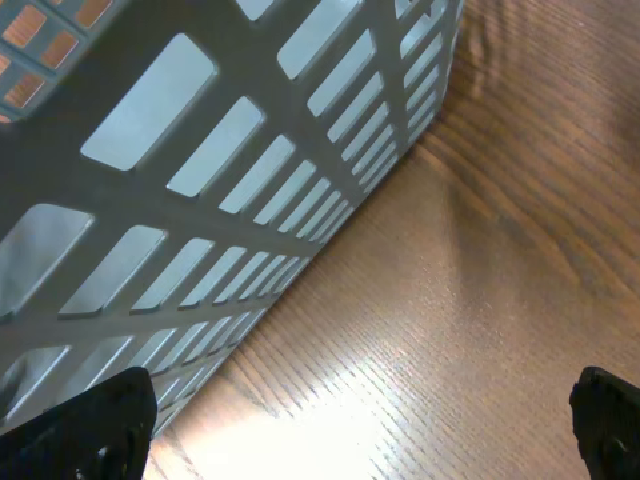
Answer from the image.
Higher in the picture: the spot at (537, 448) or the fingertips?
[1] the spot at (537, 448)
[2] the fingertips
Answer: 2
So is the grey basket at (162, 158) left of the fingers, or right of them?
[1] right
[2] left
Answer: 2
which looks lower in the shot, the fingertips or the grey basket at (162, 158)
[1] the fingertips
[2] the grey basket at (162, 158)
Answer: 1
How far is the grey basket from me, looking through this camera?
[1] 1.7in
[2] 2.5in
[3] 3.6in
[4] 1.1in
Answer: 3
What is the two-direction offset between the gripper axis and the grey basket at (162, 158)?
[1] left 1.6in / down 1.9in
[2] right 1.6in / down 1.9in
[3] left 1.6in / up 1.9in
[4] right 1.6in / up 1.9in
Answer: 3
